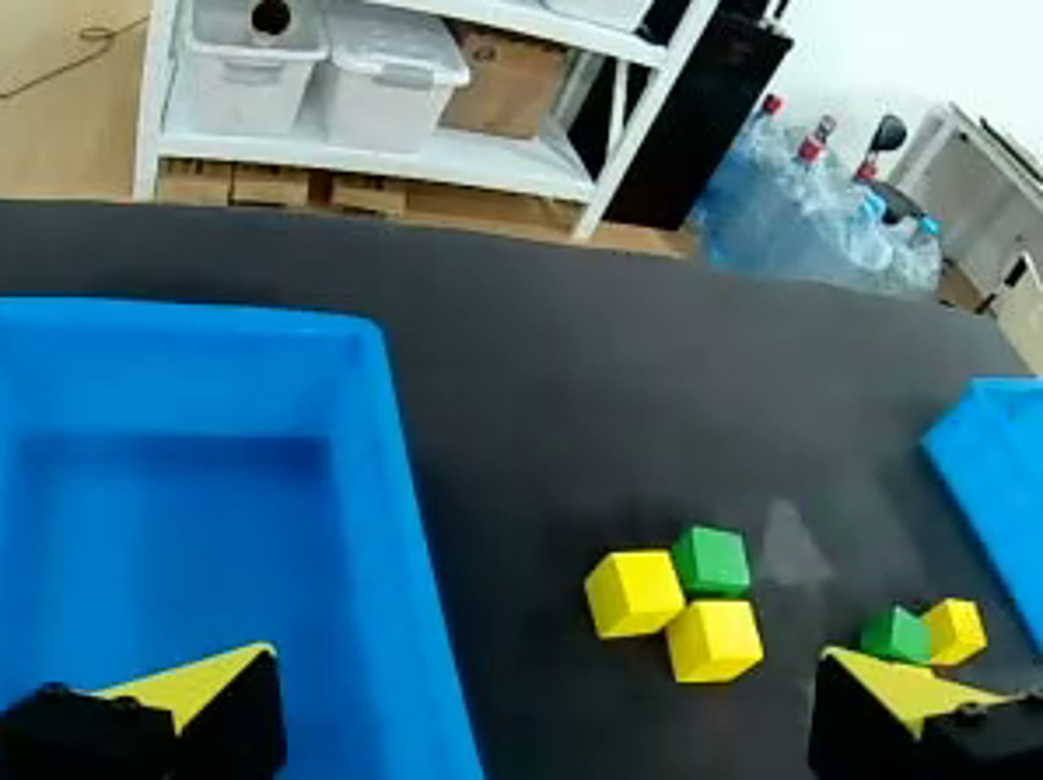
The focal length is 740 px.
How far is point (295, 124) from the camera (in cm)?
145.4
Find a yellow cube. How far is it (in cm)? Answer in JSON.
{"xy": [631, 585], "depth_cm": 31.4}
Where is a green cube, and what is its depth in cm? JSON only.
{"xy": [708, 557], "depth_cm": 34.2}
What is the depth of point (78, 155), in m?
1.329
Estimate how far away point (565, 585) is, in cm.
33.5
